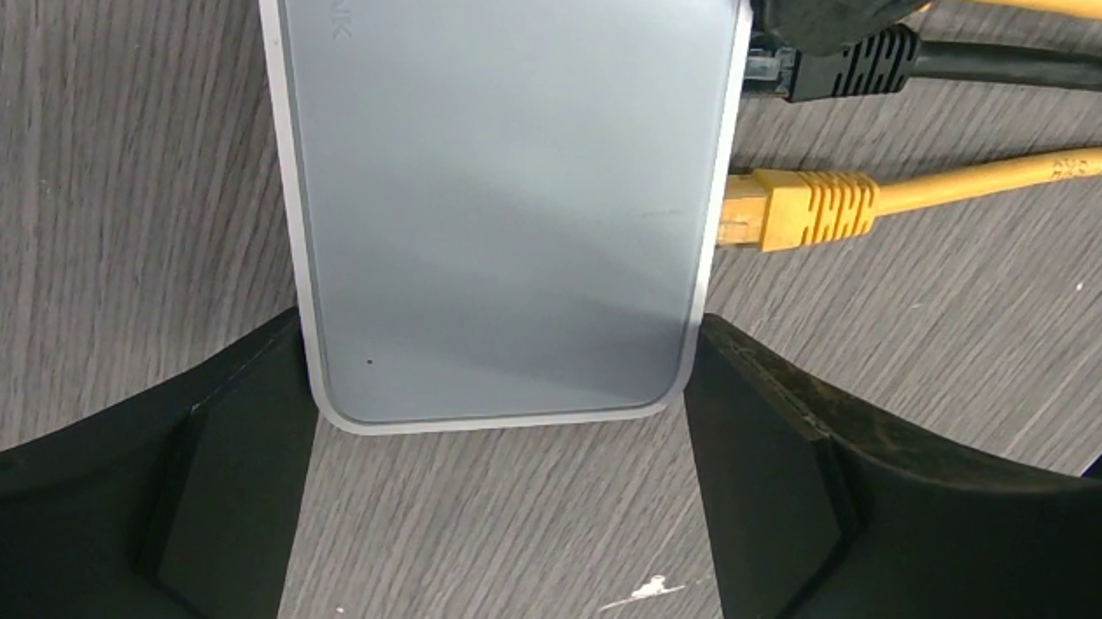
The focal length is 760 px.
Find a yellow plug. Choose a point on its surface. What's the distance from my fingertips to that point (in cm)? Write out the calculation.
Where the fingertips would meet: pixel (495, 323), depth ≈ 14.9 cm
Yellow plug: pixel (793, 210), depth ≈ 13.5 cm
Forward = object depth - fingertip depth = 13.5 - 14.9 = -1.4 cm
Right of the fingertips ≈ 5.3 cm
Down from the fingertips ≈ -2.2 cm
Straight-line distance = √(forward² + right² + down²) = √((-1.4)² + 5.3² + (-2.2)²) = 5.9 cm
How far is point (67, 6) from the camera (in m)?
0.118
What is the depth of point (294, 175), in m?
0.112
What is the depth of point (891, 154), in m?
0.149
